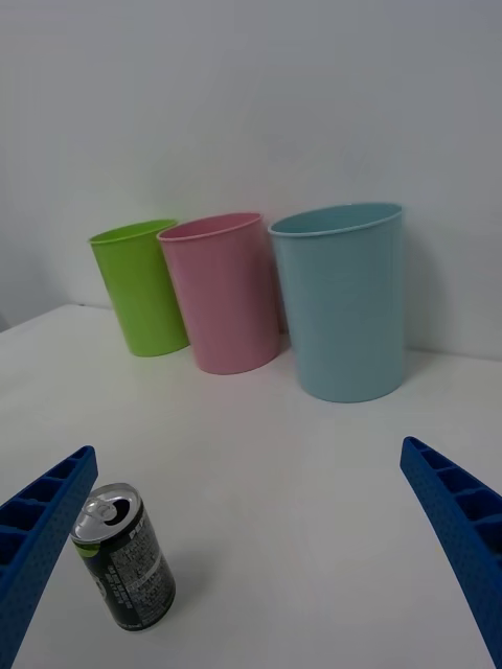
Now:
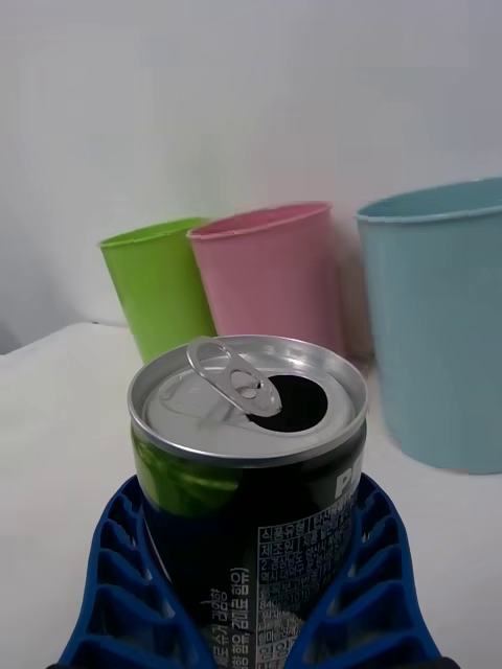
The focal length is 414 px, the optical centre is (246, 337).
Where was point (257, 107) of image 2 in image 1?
[212, 139]
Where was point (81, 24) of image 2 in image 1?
[73, 60]
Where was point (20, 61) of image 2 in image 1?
[19, 81]
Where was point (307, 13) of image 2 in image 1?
[246, 77]
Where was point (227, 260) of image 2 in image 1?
[185, 258]
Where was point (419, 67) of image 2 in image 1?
[321, 124]
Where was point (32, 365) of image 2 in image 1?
[28, 340]
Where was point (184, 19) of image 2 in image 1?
[156, 68]
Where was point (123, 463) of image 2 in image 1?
[109, 408]
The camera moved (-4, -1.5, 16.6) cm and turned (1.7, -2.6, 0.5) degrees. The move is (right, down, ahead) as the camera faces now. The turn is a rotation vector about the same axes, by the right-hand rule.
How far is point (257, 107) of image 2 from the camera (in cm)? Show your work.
In image 1: (212, 139)
Lens distortion: small
Corrected for the turn = (212, 139) rotated by (-1.7, 2.6, -0.5) degrees = (230, 155)
Parallax in y = 155 − 107 = 48 px
Pixels from centre = 155 − 337 = -182 px
Depth = (focal length × move down − pixels from centre × move ahead) / parallax = (414 × (-1.5) − (-182) × 16.6) / 48 = (-621 − (-3021.2)) / 48 = 2400.2 / 48 = 50.0 cm
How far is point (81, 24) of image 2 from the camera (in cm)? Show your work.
In image 1: (73, 60)
Lens distortion: too large to triangulate
Depth by eye ≈ 60.0 cm
